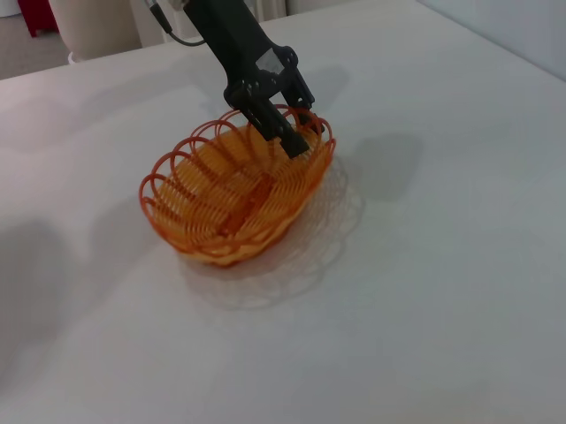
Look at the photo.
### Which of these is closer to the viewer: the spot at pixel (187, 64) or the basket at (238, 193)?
Should be the basket at (238, 193).

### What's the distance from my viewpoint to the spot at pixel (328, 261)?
Around 37.1 centimetres.

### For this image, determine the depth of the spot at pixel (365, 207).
Depth: 41.5 centimetres.

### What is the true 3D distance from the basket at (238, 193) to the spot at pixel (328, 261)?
It's about 11.0 centimetres.

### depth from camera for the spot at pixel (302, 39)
Roughly 69.2 centimetres from the viewpoint.

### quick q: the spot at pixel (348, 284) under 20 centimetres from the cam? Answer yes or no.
no

